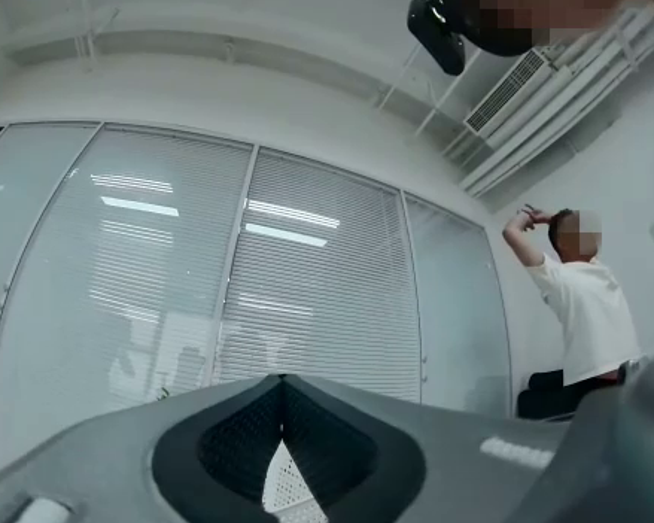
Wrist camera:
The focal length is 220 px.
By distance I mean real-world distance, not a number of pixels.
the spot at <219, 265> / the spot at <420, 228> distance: 141.6cm
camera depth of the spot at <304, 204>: 130.7cm
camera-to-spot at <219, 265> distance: 95.7cm
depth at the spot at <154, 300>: 77.3cm
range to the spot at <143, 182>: 93.5cm
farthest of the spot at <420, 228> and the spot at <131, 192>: the spot at <420, 228>
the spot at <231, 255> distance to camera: 99.5cm
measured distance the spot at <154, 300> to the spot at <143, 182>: 67.6cm
